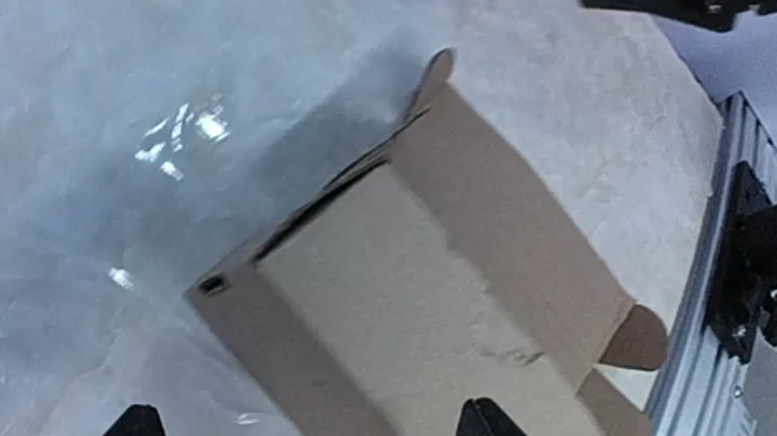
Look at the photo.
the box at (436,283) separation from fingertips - 72 millimeters.
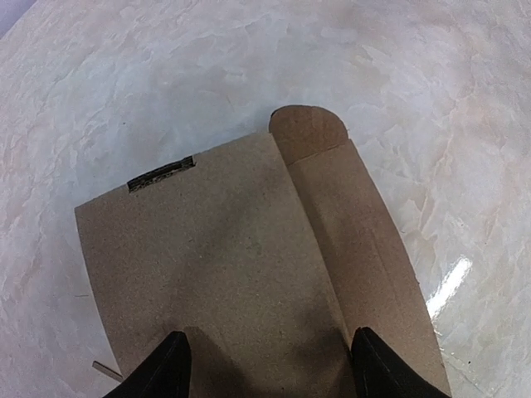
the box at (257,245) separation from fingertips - 36 millimeters.
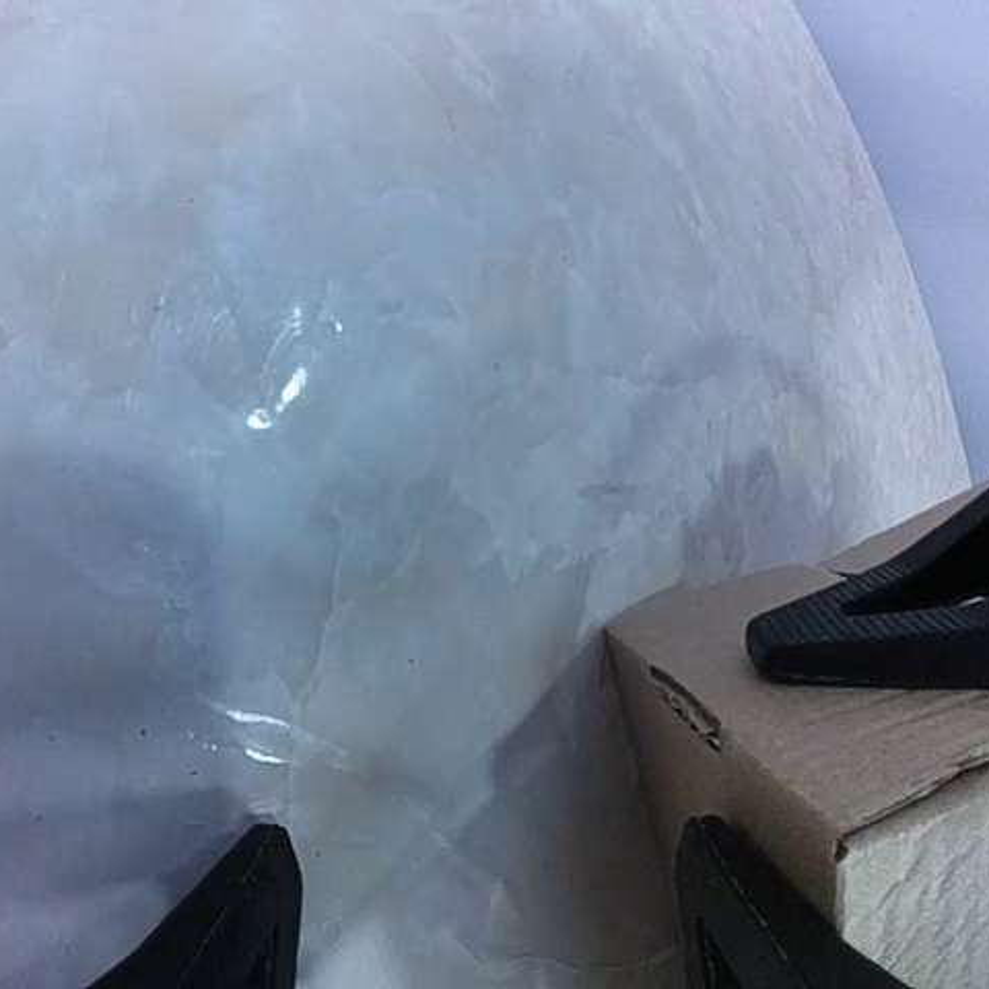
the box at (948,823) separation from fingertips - 62 millimeters.
